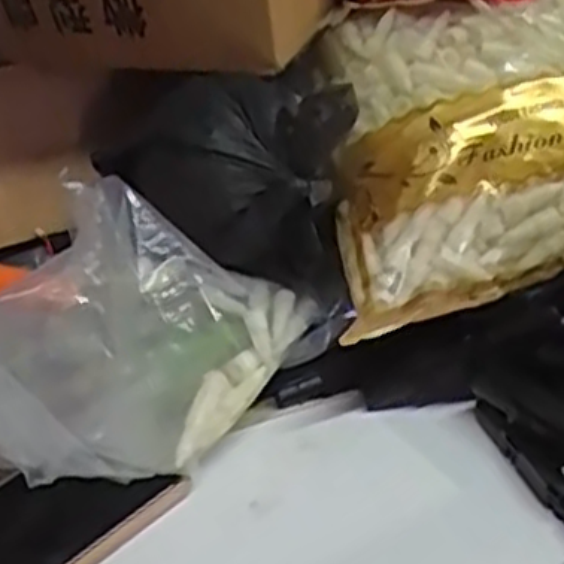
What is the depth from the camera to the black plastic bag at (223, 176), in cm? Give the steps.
Opposite edges: (91, 121), (351, 121)
Physical size across the line of sight ≈ 15.9 cm
Size in the image = 351 - 91 = 260 px
Focal length ≈ 930 px
Depth = focal length * physical size / size in the image = 930 * 15.9 / 260 = 56.9 cm
